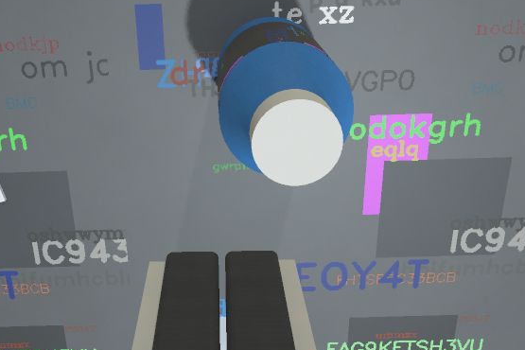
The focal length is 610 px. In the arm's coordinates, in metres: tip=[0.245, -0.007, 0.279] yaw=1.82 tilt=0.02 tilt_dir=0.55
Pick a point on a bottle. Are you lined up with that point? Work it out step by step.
Bottle: pixel (282, 101)
Spot straight below the gripper: (215, 39)
Error right in the picture ≈ 0.020 m
Error up in the picture ≈ -0.001 m
Picture right, in the arm's axes = (cos(yaw), sin(yaw)) = (cos(1.82), sin(1.82)) = (-0.247, 0.969)
Picture up, in the arm's axes = (-sin(yaw), cos(yaw)) = (-0.969, -0.247)
Move = error right × picture right + error up × picture up = 0.020 × (-0.247, 0.969) + (-0.001) × (-0.969, -0.247) = (-0.004, 0.020) m
New position = tip + move = (0.245, -0.007) + (-0.004, 0.020) = (0.241, 0.013) m
Length of the move = √((-0.004)² + 0.020²) = 0.02040 m
Lined up (within 0.02 m)? 0.02040 ≥ 0.02, so no
